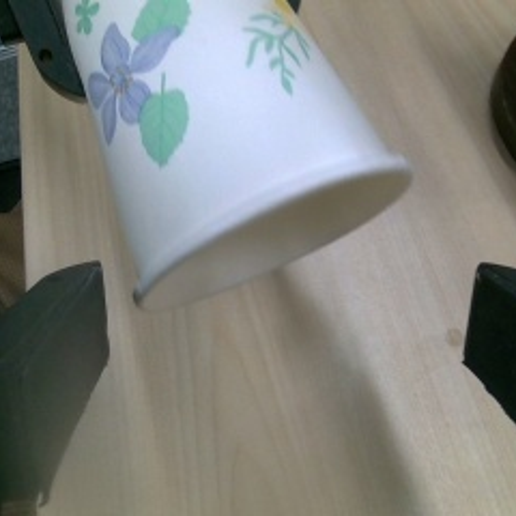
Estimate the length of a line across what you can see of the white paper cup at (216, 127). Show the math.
True size ≈ 4.9 cm
Endpoints: (106, 156), (348, 94)
Apparent size = √((348 - 106)² + (156 - 94)²) = 250 px
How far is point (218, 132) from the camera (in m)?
0.08
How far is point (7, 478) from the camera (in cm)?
6.3
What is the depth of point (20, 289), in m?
0.27
